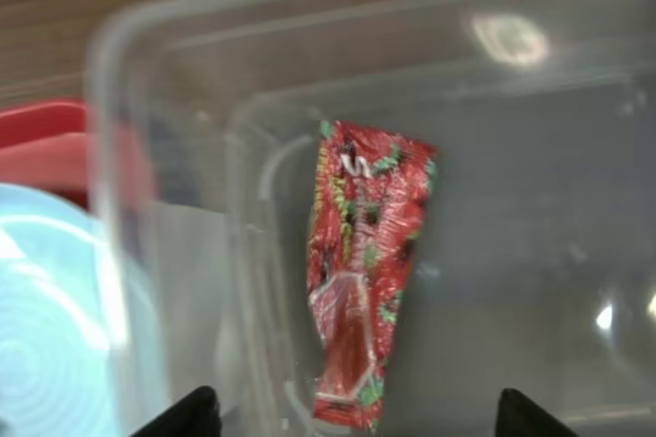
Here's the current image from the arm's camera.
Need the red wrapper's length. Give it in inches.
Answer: Around 5.2 inches long.
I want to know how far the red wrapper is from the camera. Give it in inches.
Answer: It's about 7.9 inches away.
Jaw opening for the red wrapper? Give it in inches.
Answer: Roughly 1.7 inches.
